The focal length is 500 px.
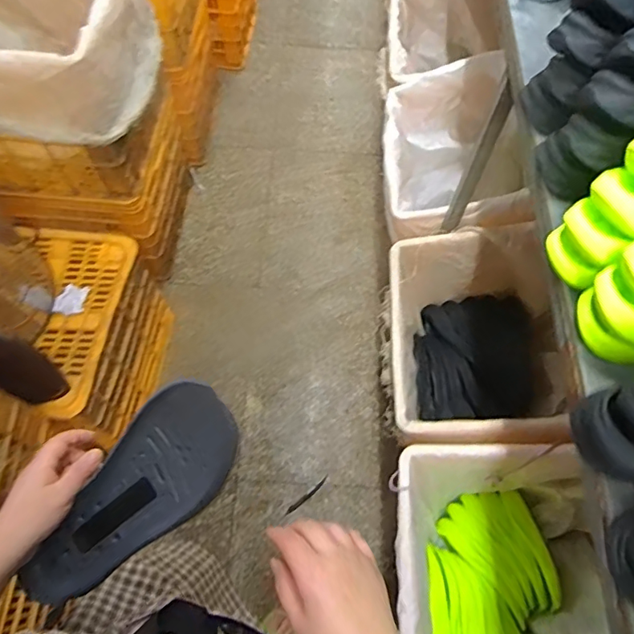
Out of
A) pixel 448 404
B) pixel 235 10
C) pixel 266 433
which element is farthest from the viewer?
pixel 235 10

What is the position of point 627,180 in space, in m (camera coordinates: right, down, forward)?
(0.332, -0.146, 0.539)

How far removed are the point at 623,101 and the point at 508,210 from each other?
22.70 inches

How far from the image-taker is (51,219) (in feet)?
4.566

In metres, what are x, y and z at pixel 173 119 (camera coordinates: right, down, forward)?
(-0.448, -0.618, 1.575)

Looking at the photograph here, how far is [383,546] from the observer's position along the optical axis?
1.303m

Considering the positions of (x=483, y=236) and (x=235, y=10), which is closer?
(x=483, y=236)

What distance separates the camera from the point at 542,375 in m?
1.183

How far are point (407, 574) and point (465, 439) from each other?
0.266 m

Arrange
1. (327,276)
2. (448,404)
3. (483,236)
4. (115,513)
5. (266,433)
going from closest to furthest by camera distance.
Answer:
1. (115,513)
2. (483,236)
3. (448,404)
4. (266,433)
5. (327,276)

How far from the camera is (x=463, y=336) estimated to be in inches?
53.31

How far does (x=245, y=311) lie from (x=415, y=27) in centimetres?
112.8

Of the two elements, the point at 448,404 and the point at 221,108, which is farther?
the point at 221,108

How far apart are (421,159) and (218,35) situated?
1095 millimetres

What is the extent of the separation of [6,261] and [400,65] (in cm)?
121.3

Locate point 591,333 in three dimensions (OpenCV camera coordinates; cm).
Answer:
(29.7, 1.8, 54.5)

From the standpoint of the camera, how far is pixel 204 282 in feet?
5.495

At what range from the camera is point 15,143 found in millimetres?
1161

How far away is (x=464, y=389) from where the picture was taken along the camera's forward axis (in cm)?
131.0

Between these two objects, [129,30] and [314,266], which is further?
[314,266]

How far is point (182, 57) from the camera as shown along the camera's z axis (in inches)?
60.92

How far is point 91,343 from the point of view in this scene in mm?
1133

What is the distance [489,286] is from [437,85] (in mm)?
589
